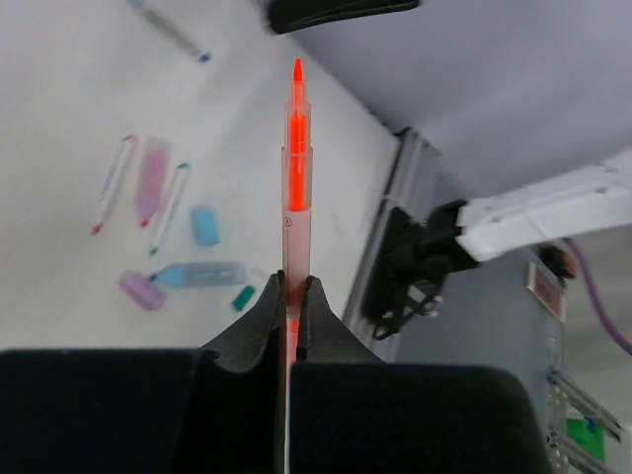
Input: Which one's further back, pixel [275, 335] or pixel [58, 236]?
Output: pixel [58, 236]
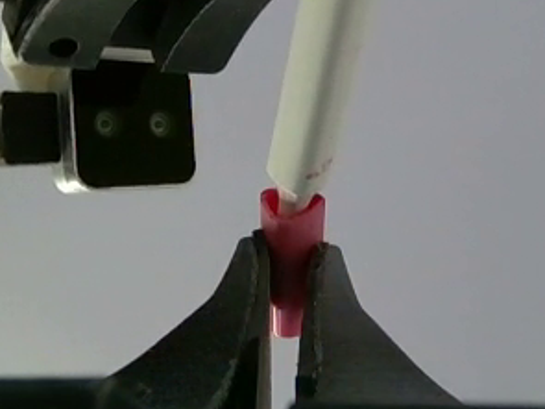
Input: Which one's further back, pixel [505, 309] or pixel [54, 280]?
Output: pixel [54, 280]
